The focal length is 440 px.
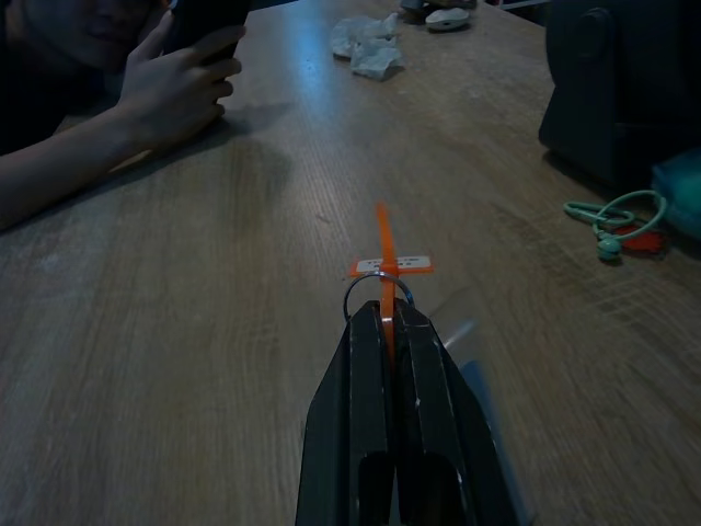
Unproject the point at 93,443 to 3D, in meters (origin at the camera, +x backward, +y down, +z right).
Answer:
(-0.224, 0.093, -0.132)

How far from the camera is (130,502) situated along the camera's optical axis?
0.649 feet

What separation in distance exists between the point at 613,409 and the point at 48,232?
0.44m

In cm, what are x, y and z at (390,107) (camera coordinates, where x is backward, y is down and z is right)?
(-47.1, -16.4, 4.1)

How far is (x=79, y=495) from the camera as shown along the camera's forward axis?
0.20 m

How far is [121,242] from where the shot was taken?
359 millimetres

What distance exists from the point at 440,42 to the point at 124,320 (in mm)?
538

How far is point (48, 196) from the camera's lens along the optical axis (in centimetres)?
40.7

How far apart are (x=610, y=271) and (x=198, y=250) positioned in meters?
0.28

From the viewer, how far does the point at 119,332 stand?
0.28 meters

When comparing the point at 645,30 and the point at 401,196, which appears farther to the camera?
the point at 401,196

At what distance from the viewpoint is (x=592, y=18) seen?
0.840 ft

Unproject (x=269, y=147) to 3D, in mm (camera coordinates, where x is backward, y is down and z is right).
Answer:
(-444, -115, -82)

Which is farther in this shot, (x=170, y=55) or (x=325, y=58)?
(x=325, y=58)

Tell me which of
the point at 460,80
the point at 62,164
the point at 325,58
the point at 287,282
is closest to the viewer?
the point at 287,282

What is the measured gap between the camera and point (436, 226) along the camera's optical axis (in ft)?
1.02

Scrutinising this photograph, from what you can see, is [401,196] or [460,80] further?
[460,80]

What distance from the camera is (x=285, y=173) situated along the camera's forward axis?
1.316 ft

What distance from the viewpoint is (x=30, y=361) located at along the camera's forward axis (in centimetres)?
27.4

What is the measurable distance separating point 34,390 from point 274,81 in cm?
46.7

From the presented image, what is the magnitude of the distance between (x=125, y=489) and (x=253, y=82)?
1.732 feet

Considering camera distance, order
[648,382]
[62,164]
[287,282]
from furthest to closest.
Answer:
1. [62,164]
2. [287,282]
3. [648,382]

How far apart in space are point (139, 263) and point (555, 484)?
0.30 m
